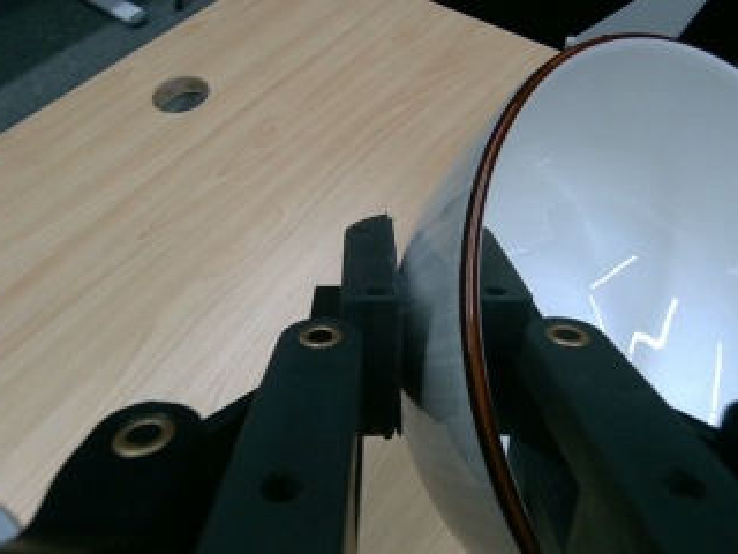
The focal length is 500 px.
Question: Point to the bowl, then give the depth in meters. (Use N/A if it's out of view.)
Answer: 656,278, 0.172 metres

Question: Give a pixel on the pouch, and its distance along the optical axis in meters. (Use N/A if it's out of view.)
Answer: N/A

